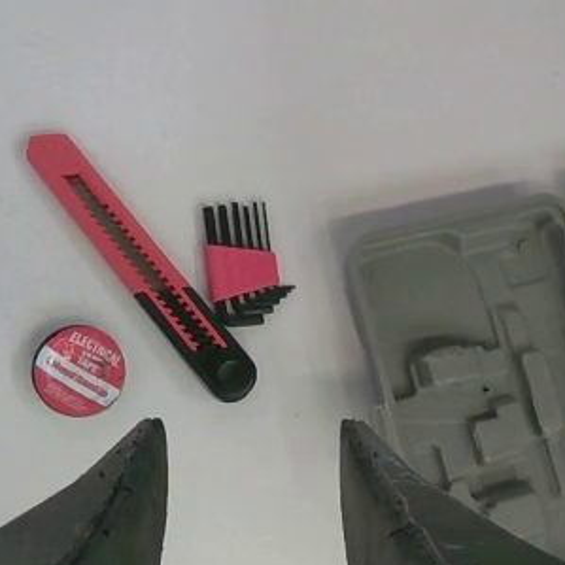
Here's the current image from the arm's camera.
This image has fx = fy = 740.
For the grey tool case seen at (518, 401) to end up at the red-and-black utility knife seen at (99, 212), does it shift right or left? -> left
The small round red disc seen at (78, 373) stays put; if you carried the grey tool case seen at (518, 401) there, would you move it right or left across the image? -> left
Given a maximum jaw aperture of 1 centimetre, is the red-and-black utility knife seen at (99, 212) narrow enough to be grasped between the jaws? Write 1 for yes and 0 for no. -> 0
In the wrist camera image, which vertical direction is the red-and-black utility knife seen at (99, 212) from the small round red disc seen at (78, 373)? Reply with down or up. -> up
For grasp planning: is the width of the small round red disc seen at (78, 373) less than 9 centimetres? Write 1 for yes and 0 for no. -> 1
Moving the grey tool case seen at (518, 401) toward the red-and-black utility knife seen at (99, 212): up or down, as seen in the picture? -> up
